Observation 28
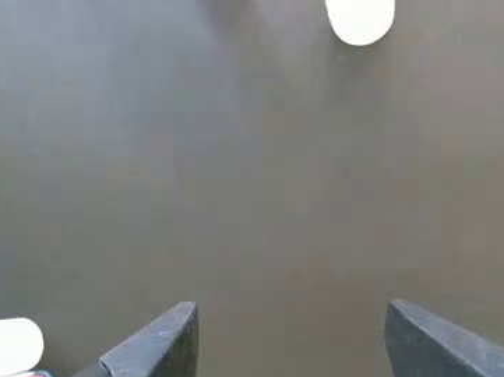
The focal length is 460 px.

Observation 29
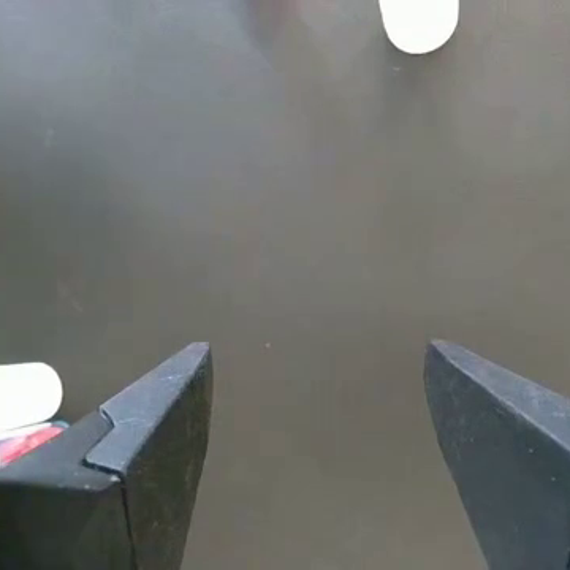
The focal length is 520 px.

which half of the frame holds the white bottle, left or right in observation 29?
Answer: right
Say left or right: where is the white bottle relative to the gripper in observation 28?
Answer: right
